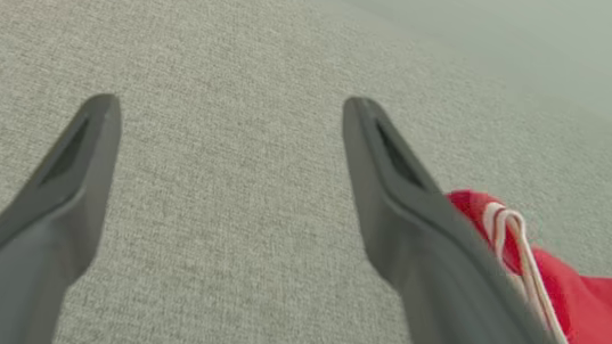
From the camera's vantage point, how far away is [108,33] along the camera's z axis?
10.40 inches

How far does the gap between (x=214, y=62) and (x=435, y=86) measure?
18.0 centimetres

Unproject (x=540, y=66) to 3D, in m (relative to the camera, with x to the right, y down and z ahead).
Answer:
(0.352, -0.162, 0.886)

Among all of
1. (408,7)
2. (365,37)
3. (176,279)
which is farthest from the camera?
(408,7)

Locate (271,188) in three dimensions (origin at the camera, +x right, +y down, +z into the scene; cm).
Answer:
(-1.5, 0.7, 25.2)

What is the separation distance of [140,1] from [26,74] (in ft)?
0.318

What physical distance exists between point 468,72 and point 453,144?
5.26 inches

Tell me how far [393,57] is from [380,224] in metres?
0.338

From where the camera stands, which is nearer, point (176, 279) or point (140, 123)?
point (176, 279)

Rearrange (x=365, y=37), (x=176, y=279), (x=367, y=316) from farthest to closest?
(x=365, y=37)
(x=367, y=316)
(x=176, y=279)

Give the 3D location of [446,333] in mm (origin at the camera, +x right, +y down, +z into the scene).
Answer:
(16, 19, 73)

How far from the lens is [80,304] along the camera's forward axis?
179 mm

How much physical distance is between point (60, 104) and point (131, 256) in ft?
0.245

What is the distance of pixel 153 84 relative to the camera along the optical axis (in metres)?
0.256

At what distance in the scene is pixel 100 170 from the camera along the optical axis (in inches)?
3.47

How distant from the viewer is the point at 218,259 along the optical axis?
0.216 meters

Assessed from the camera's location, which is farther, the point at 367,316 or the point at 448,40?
the point at 448,40

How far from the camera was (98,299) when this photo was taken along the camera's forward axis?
184 millimetres

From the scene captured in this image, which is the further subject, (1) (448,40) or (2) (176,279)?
(1) (448,40)

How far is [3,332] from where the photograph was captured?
6.4 centimetres

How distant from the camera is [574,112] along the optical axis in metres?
0.529

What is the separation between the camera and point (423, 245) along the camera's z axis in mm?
80

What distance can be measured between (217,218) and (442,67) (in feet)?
0.906
